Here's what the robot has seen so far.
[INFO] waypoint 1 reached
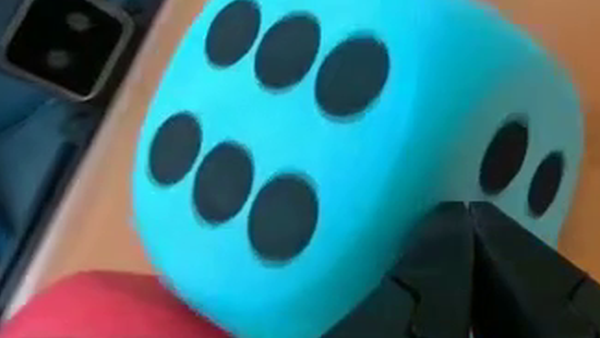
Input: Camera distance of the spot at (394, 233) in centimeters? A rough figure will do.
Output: 10 cm
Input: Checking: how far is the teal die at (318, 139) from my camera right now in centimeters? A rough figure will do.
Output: 11 cm
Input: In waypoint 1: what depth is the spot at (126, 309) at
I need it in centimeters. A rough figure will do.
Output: 14 cm
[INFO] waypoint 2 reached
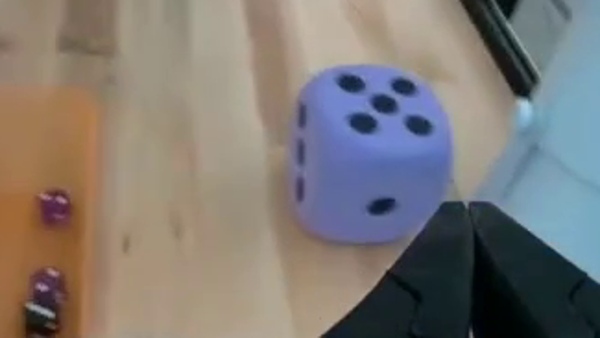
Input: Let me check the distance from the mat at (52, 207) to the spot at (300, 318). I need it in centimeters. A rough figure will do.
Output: 14 cm
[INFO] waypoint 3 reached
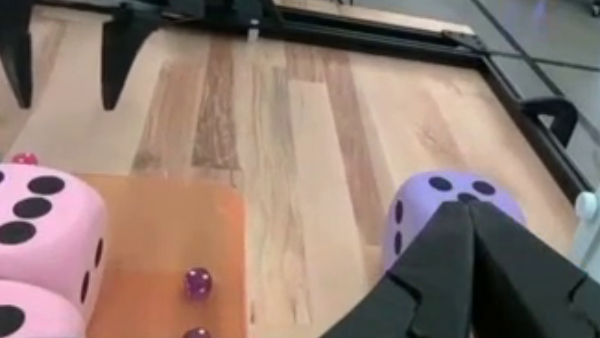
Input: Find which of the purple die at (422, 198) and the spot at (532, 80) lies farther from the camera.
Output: the spot at (532, 80)
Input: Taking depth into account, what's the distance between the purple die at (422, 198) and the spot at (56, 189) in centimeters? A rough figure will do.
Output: 21 cm
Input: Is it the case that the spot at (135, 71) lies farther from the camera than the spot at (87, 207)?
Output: yes
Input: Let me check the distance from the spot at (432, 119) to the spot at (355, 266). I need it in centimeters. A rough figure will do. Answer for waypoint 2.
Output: 10 cm
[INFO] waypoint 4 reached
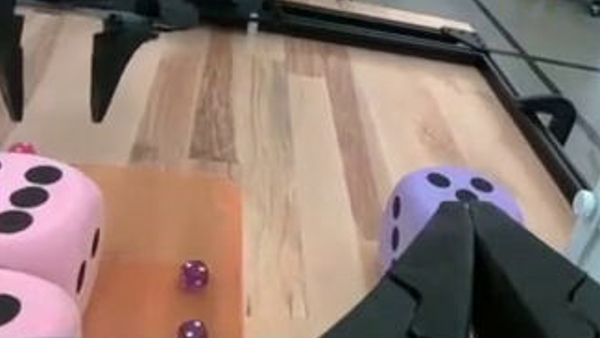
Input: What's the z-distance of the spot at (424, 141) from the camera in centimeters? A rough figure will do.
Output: 61 cm
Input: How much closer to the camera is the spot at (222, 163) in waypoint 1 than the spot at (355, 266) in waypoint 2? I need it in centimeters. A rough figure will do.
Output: 24 cm
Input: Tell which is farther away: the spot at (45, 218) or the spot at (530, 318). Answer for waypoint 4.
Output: the spot at (45, 218)
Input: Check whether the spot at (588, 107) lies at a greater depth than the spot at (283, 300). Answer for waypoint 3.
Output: yes
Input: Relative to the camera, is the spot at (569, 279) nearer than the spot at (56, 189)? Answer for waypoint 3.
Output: yes
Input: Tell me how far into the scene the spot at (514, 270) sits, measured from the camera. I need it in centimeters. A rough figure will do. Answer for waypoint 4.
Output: 7 cm
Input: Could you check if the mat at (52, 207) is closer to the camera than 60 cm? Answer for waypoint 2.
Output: yes
